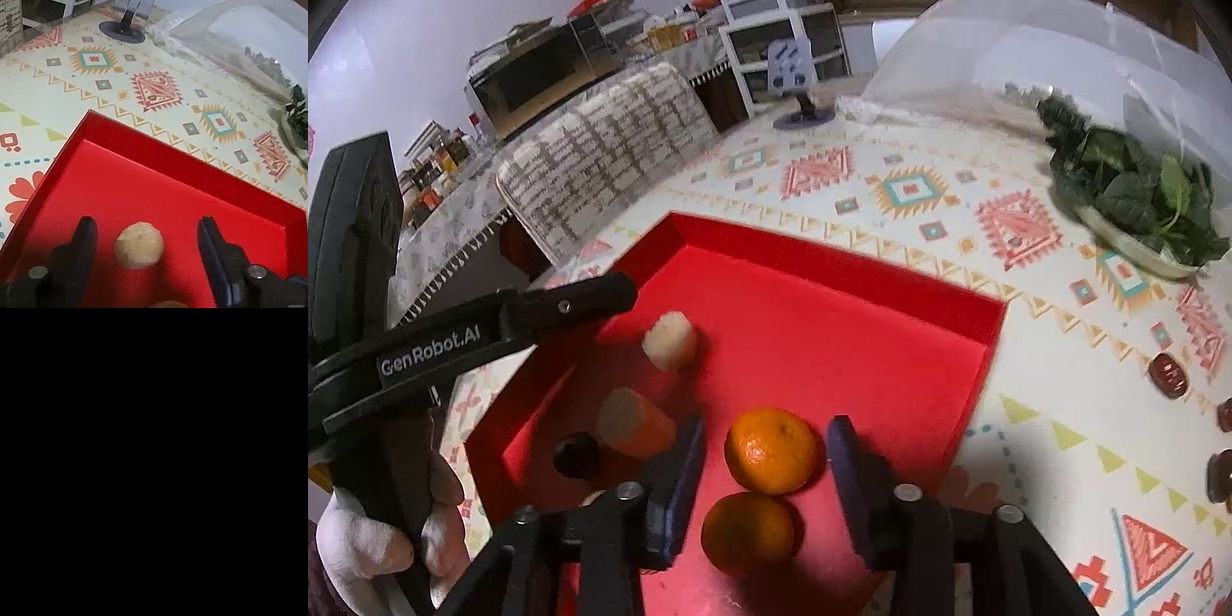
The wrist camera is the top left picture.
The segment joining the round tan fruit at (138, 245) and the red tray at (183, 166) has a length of 3 inches.
